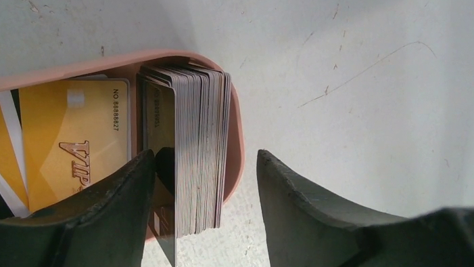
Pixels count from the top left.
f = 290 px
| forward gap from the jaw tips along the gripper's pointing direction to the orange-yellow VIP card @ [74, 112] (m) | 0.023 |
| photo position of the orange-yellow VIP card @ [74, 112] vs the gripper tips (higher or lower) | higher |
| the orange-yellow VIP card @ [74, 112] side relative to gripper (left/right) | left |
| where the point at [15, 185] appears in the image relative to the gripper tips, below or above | below |
